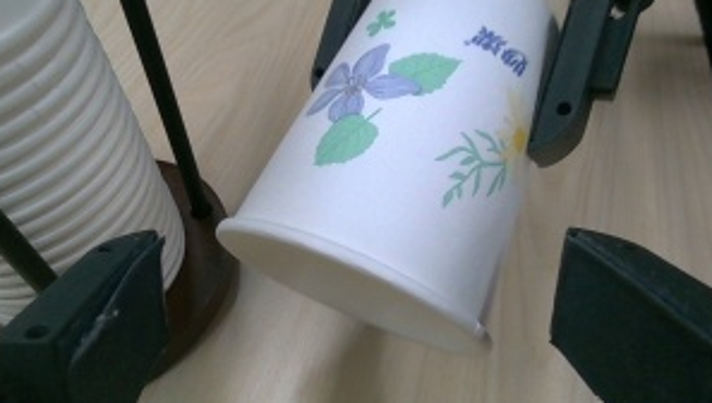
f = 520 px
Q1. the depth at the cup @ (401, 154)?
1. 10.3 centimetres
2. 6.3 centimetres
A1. 1

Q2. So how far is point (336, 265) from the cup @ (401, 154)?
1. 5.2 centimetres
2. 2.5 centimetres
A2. 2

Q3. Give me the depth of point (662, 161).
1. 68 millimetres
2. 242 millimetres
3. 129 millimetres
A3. 2

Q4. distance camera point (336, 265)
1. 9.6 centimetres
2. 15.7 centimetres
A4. 1

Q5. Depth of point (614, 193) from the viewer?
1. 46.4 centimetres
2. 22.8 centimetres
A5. 2

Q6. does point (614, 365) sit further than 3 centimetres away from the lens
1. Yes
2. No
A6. 1

